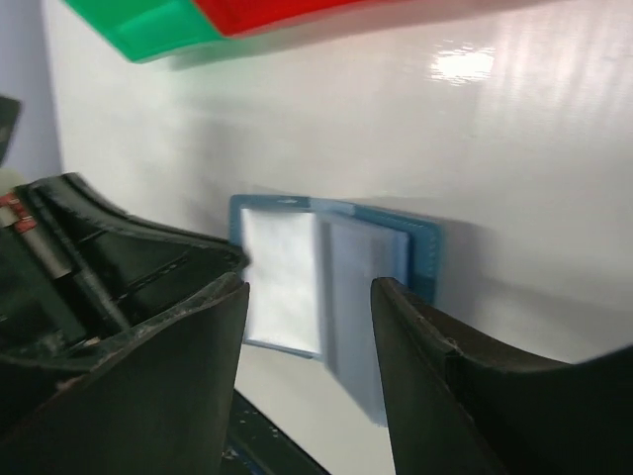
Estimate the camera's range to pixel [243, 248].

Looks like 25.3cm.

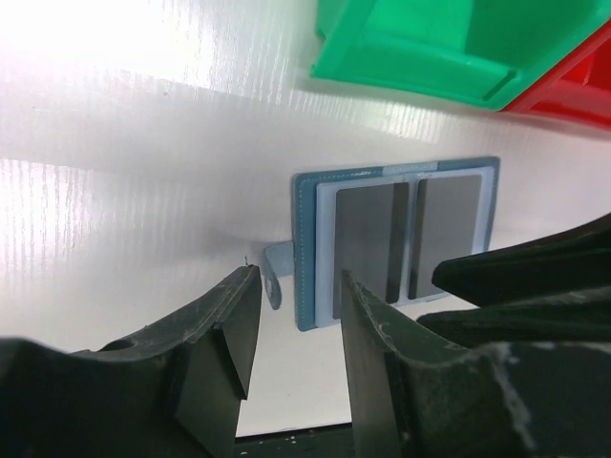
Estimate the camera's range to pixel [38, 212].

Looks like 17.2cm.

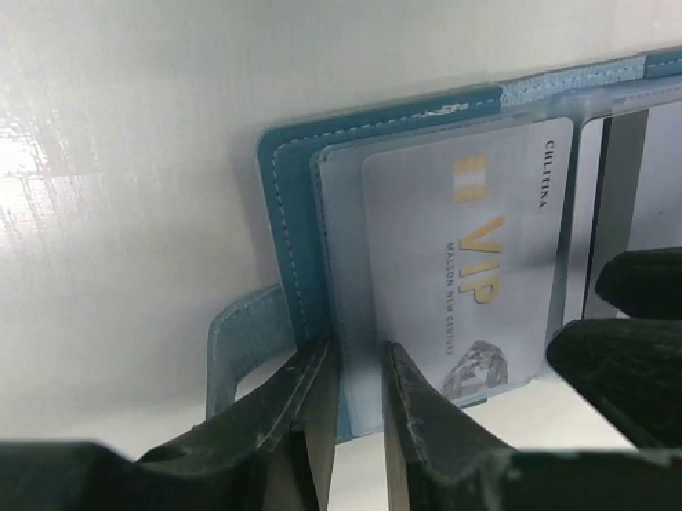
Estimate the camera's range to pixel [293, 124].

Looks like 11.9cm.

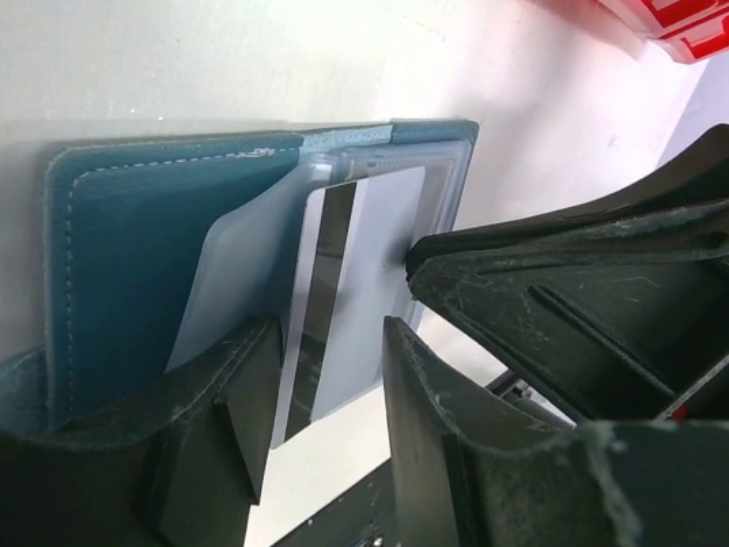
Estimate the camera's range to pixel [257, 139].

Looks like 11.7cm.

